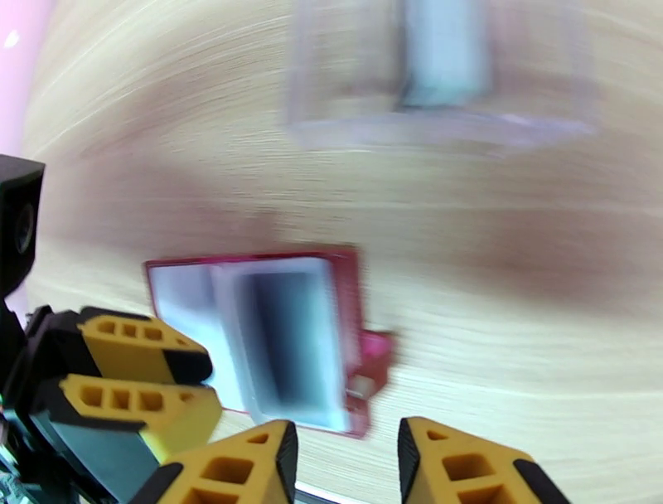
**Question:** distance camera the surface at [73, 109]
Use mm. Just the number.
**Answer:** 258

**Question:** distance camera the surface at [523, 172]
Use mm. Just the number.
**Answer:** 128

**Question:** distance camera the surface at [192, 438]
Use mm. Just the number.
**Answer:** 105

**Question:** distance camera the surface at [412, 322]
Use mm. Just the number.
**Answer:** 158

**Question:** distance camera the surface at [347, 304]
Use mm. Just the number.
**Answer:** 167

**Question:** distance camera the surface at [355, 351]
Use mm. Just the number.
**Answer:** 169

